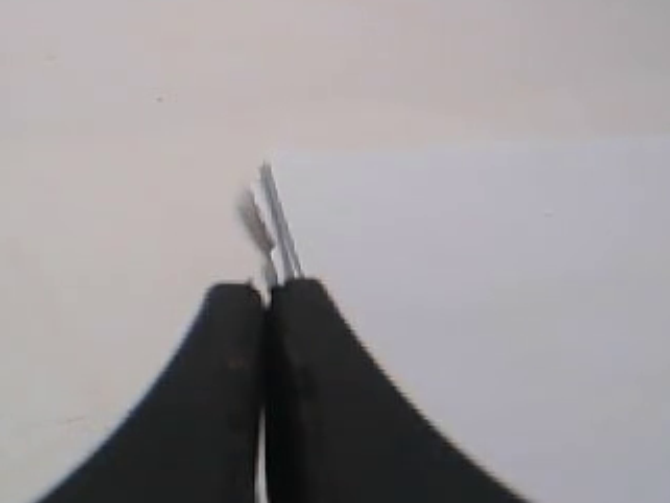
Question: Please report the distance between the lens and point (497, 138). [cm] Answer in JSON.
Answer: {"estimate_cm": 49.7}

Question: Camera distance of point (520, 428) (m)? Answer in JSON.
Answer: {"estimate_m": 0.357}

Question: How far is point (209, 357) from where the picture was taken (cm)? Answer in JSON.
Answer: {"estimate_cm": 9.7}

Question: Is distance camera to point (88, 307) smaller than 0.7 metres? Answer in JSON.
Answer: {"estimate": true}

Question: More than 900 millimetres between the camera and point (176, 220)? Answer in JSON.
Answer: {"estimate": false}

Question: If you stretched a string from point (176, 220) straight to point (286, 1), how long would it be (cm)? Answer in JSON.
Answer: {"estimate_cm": 21.8}

